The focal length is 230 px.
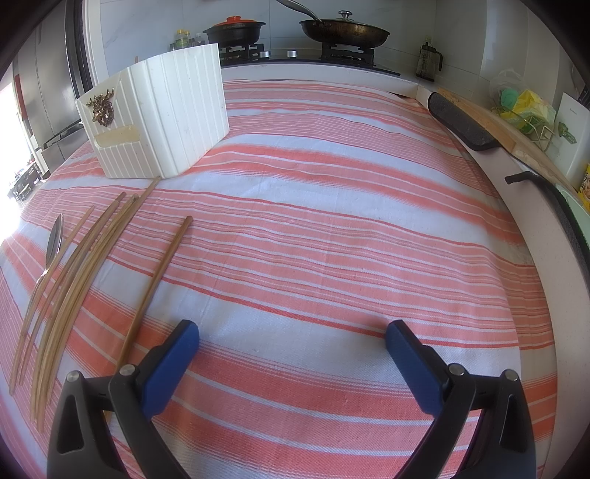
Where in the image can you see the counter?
(521, 146)

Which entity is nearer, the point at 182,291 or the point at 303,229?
the point at 182,291

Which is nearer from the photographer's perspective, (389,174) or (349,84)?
(389,174)

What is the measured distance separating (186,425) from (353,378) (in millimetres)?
85

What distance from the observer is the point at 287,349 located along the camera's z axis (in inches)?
4.06

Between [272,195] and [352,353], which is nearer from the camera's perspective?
[352,353]

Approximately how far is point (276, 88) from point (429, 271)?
1.635ft

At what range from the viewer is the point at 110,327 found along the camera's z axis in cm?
10.5

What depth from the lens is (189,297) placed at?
0.12 meters

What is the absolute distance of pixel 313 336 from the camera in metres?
0.11

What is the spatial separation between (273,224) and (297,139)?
0.424ft

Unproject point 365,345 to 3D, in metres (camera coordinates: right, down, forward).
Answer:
(0.037, 0.045, 0.103)

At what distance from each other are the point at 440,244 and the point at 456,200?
73 millimetres

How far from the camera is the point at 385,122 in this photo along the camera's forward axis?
10.85 inches

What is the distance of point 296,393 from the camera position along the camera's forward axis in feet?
0.29

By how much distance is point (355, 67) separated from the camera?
17.51 inches

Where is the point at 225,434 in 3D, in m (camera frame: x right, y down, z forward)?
(-0.030, 0.082, 0.076)

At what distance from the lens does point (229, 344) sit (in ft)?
0.34
